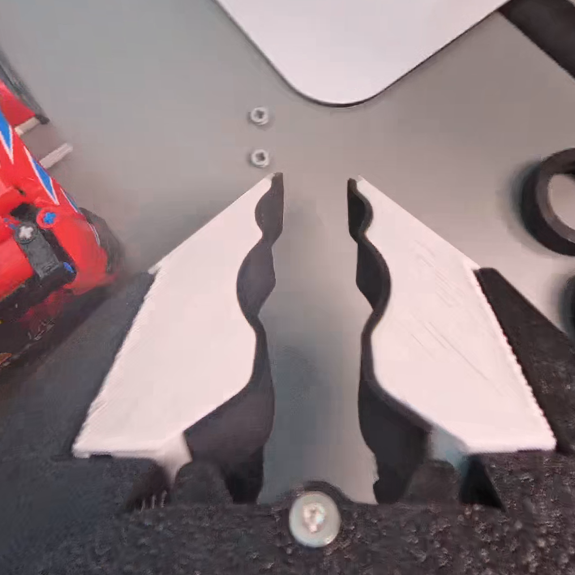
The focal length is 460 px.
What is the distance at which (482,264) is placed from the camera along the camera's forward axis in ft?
0.597

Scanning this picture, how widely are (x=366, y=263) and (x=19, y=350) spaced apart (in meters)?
0.135

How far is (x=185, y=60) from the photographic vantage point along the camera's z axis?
0.669 ft

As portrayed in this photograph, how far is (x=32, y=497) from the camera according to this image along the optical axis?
64 mm

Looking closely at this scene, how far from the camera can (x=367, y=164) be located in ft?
0.626

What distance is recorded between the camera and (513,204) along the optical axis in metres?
0.183

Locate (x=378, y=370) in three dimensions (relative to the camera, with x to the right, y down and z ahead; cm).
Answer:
(1.5, 1.2, 7.6)

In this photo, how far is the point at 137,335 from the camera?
8.4cm

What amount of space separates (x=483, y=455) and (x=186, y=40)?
21.3 cm

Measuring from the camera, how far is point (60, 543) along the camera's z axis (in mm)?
60

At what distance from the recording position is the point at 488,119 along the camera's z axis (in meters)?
0.189

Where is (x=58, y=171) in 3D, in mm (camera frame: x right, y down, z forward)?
(-99, -53, 201)

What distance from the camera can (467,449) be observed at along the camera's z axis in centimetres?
6.5

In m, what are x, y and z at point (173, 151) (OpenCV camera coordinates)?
(-0.050, -0.062, 0.198)
